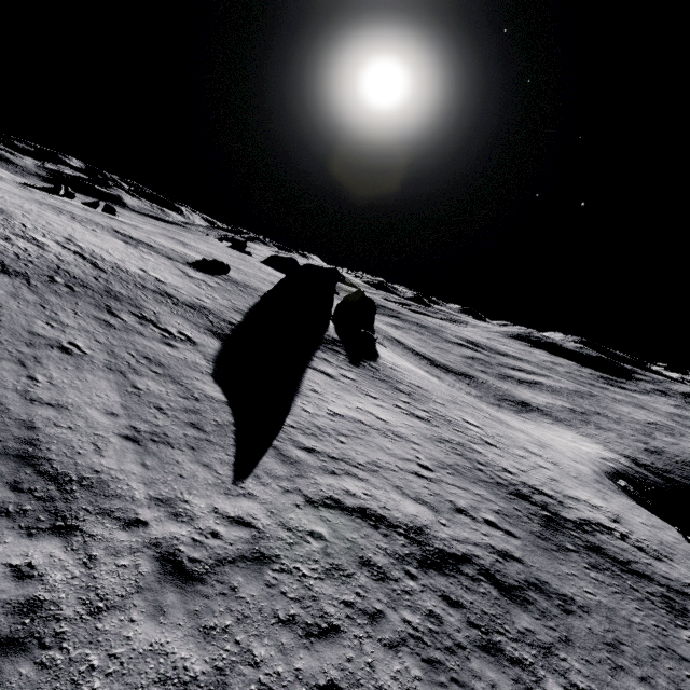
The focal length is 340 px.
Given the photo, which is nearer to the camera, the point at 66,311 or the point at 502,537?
the point at 502,537

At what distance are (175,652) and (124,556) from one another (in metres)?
2.17

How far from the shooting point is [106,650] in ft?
18.0

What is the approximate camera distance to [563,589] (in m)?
11.4

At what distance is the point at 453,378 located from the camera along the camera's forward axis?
244 ft

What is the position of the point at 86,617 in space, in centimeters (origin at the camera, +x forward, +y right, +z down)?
(576, -431, 455)

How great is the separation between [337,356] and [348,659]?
73.3 ft

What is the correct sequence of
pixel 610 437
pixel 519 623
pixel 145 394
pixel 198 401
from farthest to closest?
pixel 610 437 → pixel 198 401 → pixel 145 394 → pixel 519 623

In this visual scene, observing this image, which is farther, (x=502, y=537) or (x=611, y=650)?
(x=502, y=537)

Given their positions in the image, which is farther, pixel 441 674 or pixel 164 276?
pixel 164 276

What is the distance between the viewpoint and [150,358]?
14562 millimetres

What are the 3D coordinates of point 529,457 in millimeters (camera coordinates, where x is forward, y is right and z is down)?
(23078, 12368, 7536)

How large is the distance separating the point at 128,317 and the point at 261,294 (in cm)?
2135

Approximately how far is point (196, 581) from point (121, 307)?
14985 millimetres

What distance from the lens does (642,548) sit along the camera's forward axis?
54.2 ft

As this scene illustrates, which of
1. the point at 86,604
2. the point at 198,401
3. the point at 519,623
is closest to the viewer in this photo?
the point at 86,604

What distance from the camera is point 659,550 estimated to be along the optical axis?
1712cm

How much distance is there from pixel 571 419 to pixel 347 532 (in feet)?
273

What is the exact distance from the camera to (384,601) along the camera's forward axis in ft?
27.1

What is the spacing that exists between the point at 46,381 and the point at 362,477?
10.8 meters

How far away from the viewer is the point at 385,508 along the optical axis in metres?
11.7

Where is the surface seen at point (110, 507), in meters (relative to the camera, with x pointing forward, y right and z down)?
(7.88, -5.35, 3.70)

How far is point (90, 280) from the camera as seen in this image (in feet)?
60.6
